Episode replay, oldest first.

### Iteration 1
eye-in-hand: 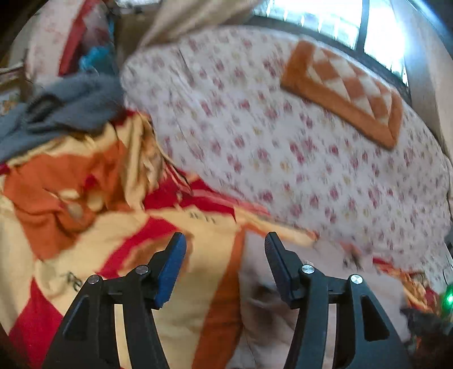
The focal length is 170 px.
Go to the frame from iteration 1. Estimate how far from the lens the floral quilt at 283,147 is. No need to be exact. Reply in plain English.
Around 0.39 meters.

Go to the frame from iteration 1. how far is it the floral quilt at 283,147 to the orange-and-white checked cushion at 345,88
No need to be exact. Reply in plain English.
They're about 0.27 meters apart.


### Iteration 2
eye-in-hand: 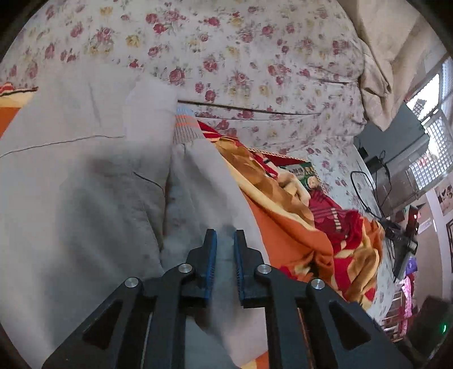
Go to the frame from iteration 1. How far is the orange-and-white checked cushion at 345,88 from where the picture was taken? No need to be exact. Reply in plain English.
0.33 meters.

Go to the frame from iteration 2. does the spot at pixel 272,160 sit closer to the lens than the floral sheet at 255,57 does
no

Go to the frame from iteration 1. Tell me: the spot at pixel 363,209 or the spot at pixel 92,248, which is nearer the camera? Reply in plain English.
The spot at pixel 92,248, by the look of it.

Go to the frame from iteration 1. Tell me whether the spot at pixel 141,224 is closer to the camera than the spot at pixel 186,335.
no

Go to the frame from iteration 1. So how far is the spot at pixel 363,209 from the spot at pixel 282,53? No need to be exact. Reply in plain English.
Roughly 0.48 meters.

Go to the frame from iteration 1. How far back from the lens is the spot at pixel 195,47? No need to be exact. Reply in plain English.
0.40 meters from the camera.

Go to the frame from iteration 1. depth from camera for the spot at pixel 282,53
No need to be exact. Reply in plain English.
I'd say 0.36 meters.

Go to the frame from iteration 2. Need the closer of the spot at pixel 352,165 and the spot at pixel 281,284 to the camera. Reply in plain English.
The spot at pixel 281,284 is closer to the camera.

